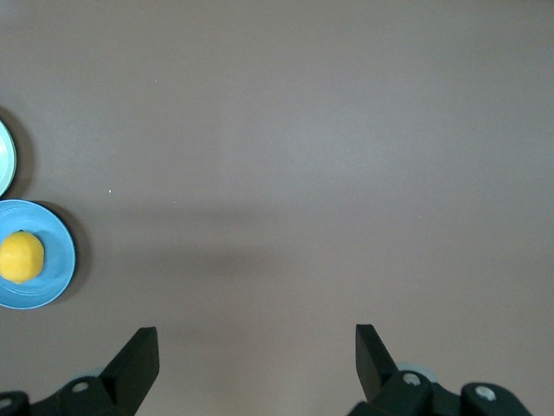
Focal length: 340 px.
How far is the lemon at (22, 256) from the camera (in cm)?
58.0
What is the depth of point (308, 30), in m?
0.57
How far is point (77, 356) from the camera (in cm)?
63.7
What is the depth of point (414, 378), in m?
0.10
